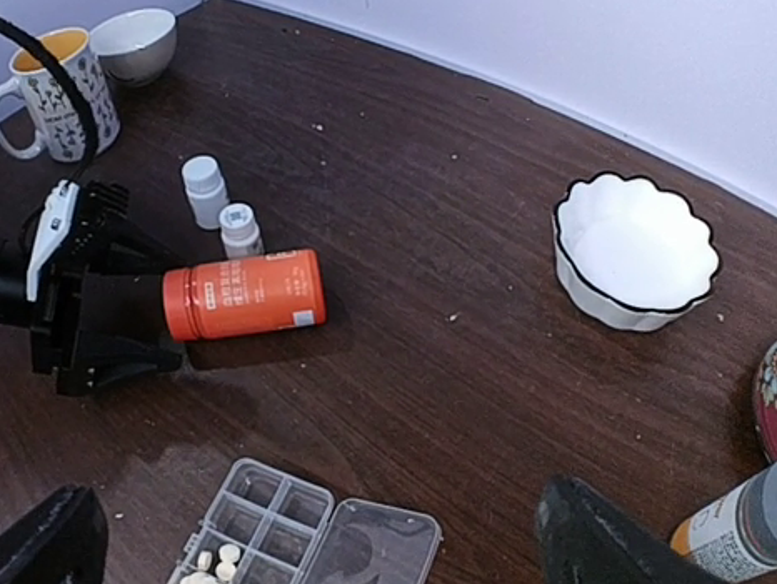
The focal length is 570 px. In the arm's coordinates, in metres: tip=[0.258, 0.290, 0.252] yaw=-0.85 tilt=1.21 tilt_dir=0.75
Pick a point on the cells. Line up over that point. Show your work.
Cells: at (245, 533)
Spot straight below the gripper: below the image
Gap right in the image: about -0.063 m
Gap up in the image: about 0.057 m
Image right, in the arm's axes = (cos(yaw), sin(yaw)) = (cos(-0.85), sin(-0.85)) = (0.660, -0.751)
Image up, in the arm's axes = (-sin(yaw), cos(yaw)) = (0.751, 0.660)
Move = gap right * image right + gap up * image up = -0.063 * (0.660, -0.751) + 0.057 * (0.751, 0.660) = (0.001, 0.085) m
New position = tip + move = (0.258, 0.290) + (0.001, 0.085) = (0.259, 0.375) m
Length of the move = sqrt(0.001^2 + 0.085^2) = 0.085 m
Already lined up (within 0.02 m)? 0.085 >= 0.02, so no
